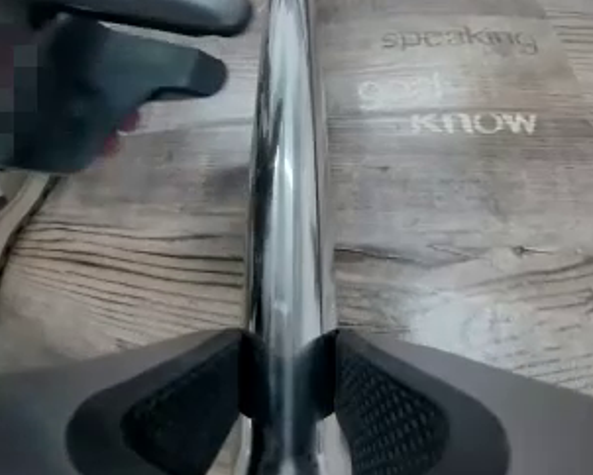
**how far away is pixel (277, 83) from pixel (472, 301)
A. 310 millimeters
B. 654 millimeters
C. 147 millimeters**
C

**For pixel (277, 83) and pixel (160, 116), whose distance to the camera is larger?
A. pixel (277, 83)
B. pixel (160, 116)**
B

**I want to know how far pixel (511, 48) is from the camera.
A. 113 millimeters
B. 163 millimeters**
B

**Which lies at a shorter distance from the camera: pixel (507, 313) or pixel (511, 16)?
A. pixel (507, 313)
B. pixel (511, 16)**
A

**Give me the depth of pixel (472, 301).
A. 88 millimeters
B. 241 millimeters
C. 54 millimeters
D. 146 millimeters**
D

